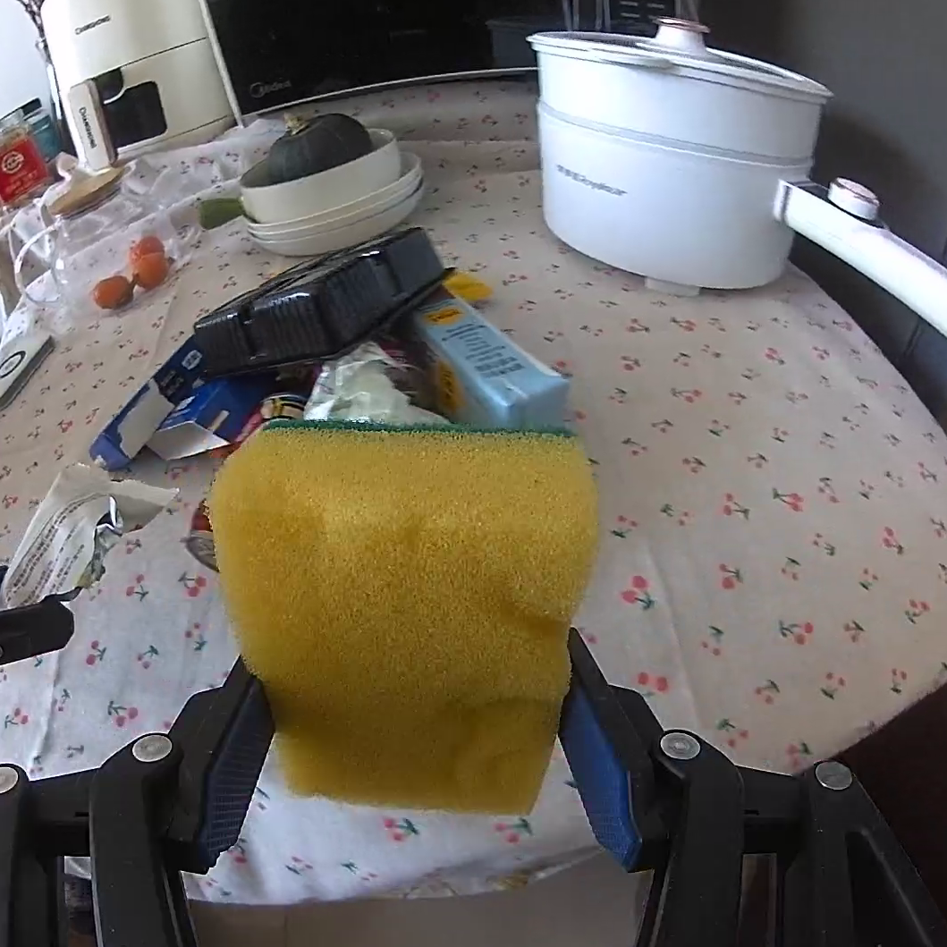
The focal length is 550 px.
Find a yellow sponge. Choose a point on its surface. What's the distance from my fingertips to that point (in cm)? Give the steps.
Where the fingertips would meet: at (421, 652), depth ≈ 12.9 cm
Yellow sponge: at (410, 623), depth ≈ 9.0 cm
Forward = object depth - fingertip depth = 9.0 - 12.9 = -3.9 cm
Right of the fingertips ≈ -0.2 cm
Down from the fingertips ≈ -1.6 cm
Distance = sqrt(forward^2 + right^2 + down^2) = sqrt((-3.9)^2 + (-0.2)^2 + (-1.6)^2) = 4.2 cm
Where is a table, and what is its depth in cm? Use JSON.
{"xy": [816, 516], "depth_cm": 22.3}
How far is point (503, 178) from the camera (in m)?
0.491
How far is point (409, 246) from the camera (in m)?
0.264
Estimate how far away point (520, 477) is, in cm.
8.6
